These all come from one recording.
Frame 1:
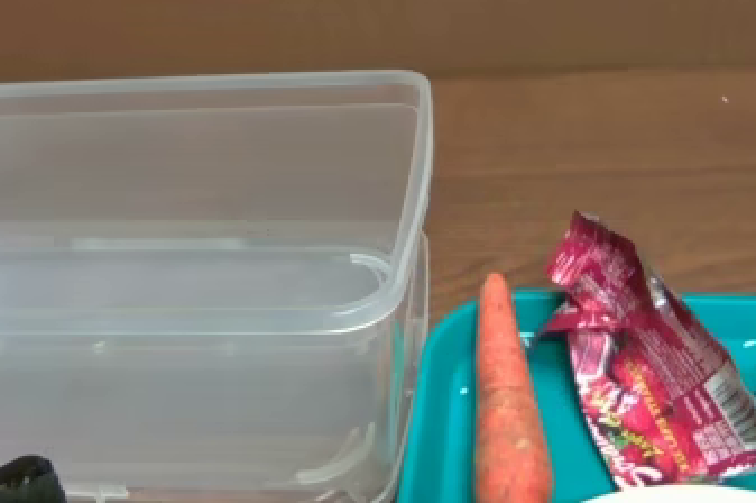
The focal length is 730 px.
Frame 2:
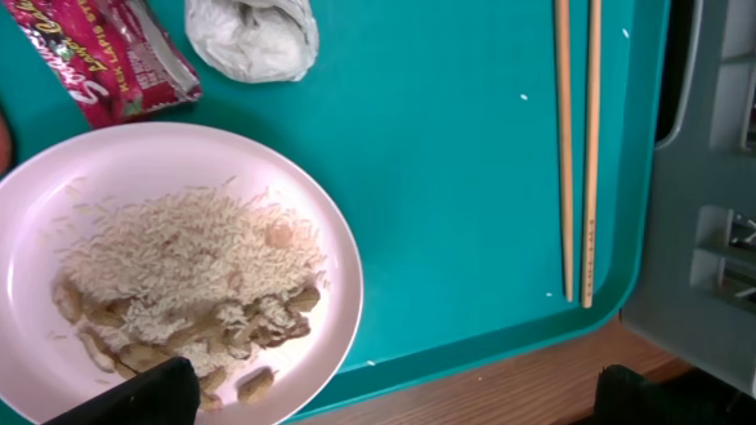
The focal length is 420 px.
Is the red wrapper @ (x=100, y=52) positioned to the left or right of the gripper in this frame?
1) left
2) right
1
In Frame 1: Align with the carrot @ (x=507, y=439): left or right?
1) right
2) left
1
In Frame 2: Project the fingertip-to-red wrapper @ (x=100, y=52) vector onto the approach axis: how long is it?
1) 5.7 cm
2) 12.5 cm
2
